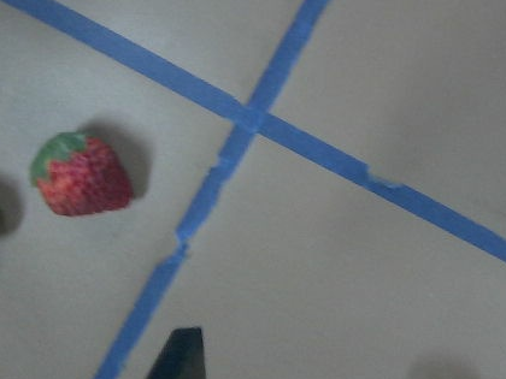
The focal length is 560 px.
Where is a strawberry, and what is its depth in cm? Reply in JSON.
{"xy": [78, 173], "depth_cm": 20.6}
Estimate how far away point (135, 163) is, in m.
0.23
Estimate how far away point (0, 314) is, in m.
0.25
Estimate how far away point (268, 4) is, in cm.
21.9
